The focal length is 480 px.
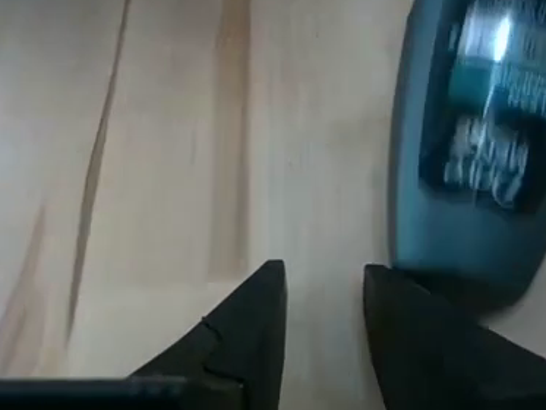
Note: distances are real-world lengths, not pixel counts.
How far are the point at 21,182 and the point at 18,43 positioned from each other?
0.056 metres

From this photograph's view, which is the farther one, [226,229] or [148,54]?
[148,54]

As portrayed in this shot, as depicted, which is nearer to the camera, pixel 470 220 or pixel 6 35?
pixel 470 220

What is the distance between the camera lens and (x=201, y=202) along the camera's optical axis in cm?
14.0

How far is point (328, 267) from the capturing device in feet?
0.422

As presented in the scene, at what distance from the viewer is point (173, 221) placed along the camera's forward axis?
138mm

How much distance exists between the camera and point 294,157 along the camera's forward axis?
0.471 ft

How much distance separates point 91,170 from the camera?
0.147m

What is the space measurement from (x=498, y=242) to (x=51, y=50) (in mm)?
155

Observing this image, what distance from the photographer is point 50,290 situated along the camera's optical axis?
5.20 inches

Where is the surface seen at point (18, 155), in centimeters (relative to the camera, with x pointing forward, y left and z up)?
(15.1, 8.1, 1.6)

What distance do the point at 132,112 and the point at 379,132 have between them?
0.259ft

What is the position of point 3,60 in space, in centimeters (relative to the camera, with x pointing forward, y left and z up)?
(16.6, 9.4, 5.1)

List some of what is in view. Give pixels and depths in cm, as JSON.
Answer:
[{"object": "grey tube", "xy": [498, 122], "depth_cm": 10.1}]

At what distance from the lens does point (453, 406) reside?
64 mm

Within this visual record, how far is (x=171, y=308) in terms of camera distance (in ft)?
0.418

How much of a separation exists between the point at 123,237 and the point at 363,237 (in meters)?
0.068

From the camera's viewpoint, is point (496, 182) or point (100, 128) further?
point (100, 128)
